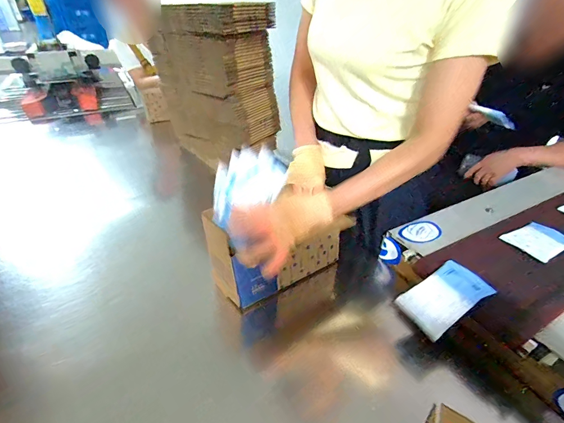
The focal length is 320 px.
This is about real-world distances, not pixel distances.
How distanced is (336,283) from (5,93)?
2.239 metres

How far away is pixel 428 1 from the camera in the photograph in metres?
0.486

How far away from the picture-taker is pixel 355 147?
657 mm

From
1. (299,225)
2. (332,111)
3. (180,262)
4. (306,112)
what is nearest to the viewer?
(299,225)

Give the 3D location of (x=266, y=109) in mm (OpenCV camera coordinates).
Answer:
(-48, -331, 1057)

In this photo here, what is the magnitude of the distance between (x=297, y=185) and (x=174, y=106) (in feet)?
2.090

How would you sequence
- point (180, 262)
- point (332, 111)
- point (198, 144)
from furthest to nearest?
point (180, 262) > point (198, 144) > point (332, 111)

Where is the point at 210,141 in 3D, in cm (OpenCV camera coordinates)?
(-24.7, -24.1, 112.5)

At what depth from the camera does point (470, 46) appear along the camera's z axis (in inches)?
23.88

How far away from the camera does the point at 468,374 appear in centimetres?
55.1

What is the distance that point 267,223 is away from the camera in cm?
51.8

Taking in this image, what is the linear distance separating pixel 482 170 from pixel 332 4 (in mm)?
770

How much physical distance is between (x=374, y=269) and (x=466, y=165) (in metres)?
0.639

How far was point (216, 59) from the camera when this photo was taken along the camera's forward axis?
0.906 m

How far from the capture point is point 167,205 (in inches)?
87.12

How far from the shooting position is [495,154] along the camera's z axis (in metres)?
0.997

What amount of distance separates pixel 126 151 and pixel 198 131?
1.152 meters

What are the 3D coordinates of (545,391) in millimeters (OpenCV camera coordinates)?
(390, 266, 465)

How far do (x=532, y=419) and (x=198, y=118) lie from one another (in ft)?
3.562

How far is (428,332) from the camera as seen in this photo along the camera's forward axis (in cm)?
50.1

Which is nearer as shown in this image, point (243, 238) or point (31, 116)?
point (243, 238)

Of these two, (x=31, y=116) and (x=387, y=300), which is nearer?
(x=387, y=300)
